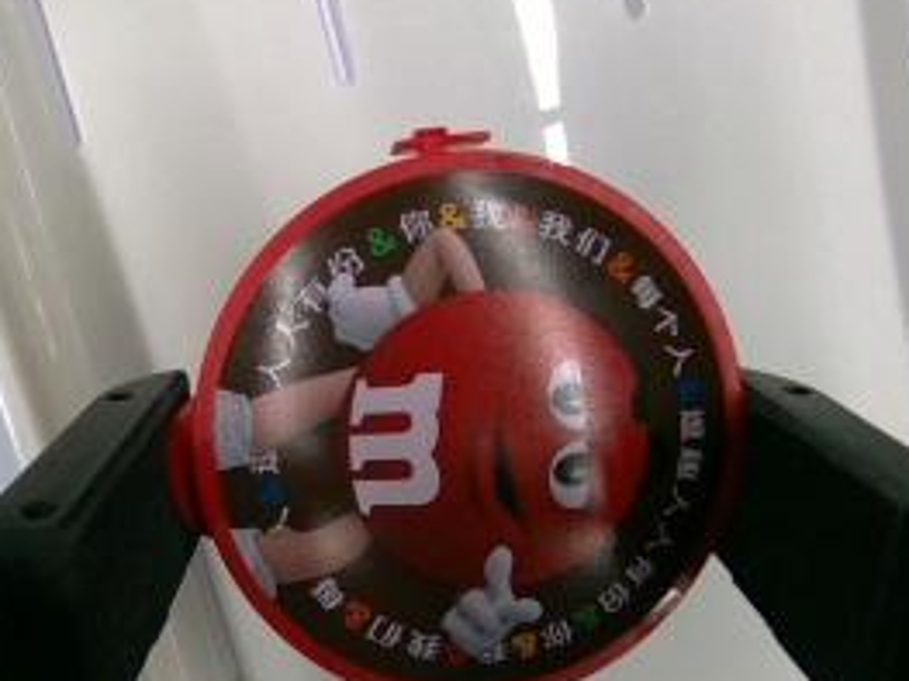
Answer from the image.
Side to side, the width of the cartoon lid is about 56 millimeters.
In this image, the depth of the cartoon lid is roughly 74 millimeters.
